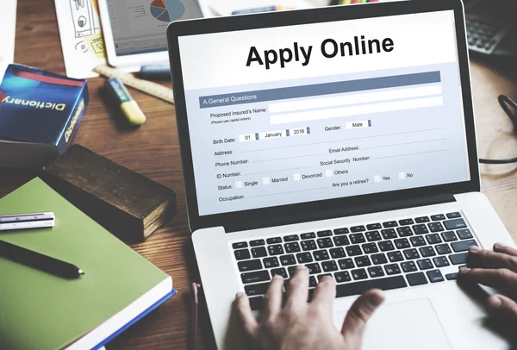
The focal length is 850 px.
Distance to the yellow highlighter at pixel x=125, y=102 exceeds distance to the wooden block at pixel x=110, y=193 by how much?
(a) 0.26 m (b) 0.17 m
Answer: (b) 0.17 m
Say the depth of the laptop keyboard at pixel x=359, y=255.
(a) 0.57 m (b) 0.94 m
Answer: (b) 0.94 m
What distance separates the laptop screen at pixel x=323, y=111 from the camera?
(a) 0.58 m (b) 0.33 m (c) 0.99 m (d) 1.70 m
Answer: (c) 0.99 m
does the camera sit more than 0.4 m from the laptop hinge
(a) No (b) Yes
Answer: (b) Yes
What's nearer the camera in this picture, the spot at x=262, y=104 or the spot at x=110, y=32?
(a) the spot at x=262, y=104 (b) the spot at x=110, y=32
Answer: (a) the spot at x=262, y=104
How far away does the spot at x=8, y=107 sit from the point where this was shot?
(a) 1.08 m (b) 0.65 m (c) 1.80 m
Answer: (a) 1.08 m
